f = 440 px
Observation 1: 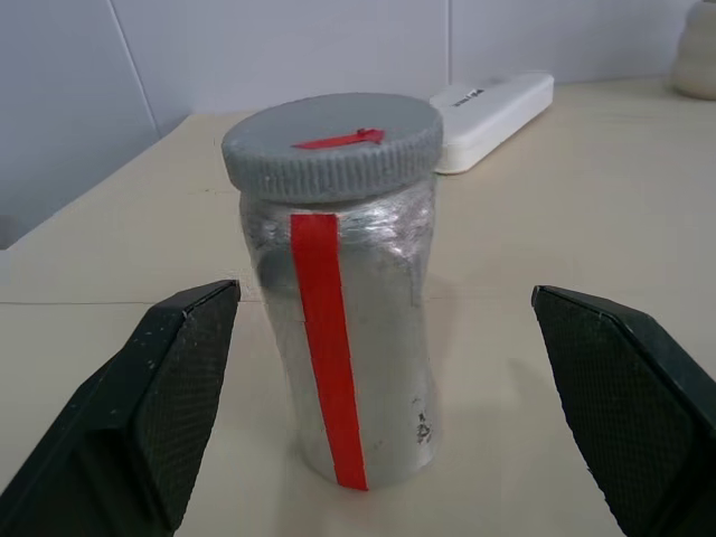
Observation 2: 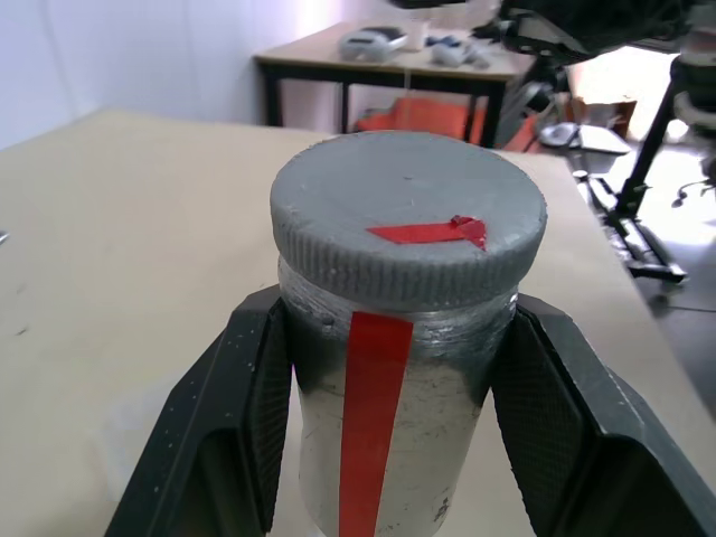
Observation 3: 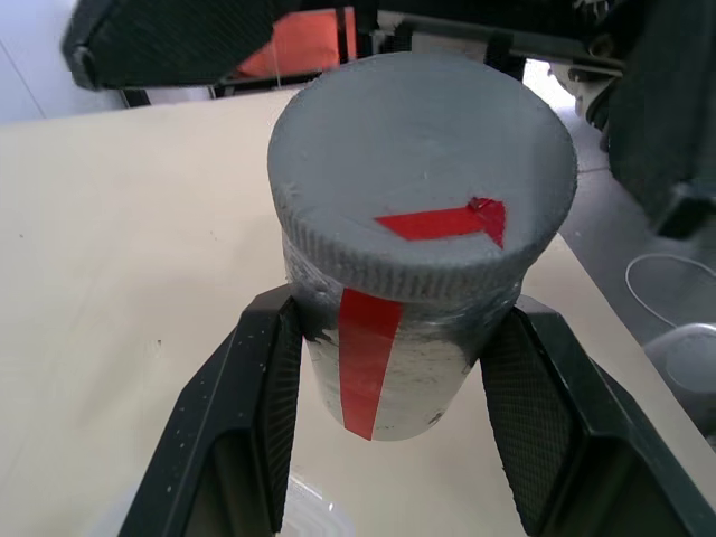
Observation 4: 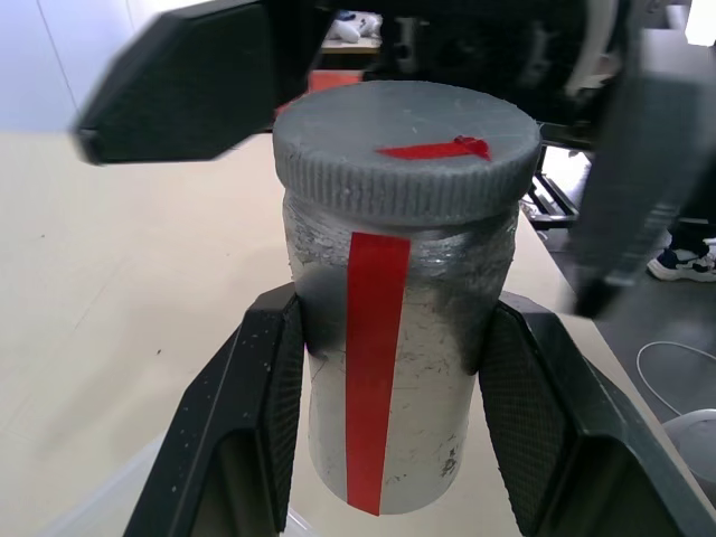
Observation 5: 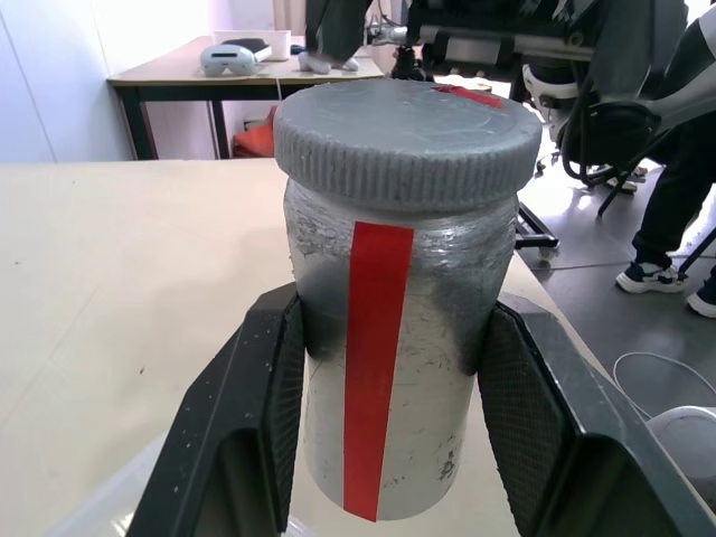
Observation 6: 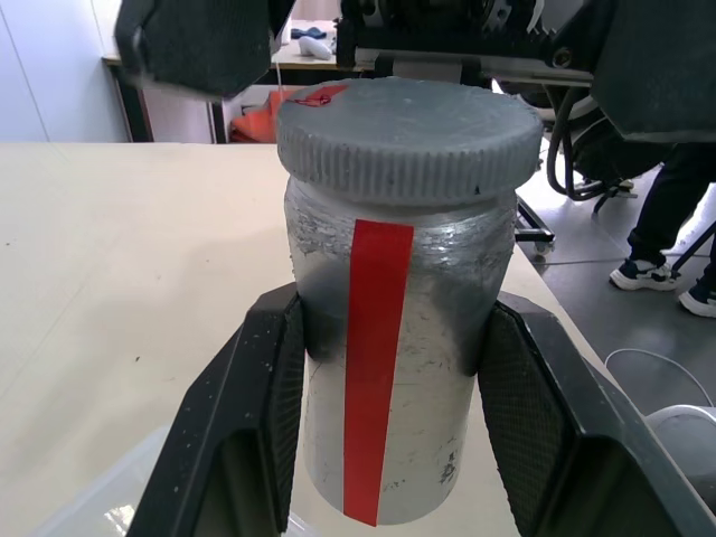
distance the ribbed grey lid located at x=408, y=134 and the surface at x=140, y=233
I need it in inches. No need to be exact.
17
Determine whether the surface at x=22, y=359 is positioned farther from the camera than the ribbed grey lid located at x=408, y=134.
yes
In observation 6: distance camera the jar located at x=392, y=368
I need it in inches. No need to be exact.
3
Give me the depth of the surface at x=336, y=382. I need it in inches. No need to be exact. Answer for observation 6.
3
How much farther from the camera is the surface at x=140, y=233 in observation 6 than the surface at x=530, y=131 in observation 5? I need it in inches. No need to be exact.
14
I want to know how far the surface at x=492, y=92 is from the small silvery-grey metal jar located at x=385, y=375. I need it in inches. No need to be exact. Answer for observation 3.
2
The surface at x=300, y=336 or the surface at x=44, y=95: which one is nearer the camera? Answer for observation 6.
surface at x=300, y=336
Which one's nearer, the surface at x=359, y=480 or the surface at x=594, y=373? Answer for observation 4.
surface at x=594, y=373
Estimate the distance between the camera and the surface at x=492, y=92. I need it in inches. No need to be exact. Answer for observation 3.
3
